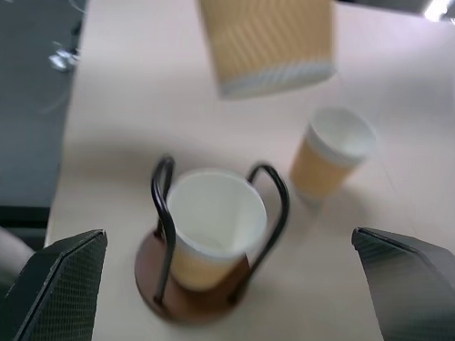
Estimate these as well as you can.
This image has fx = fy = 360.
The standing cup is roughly 5.9 cm across.
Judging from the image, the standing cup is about 10.1 cm long.
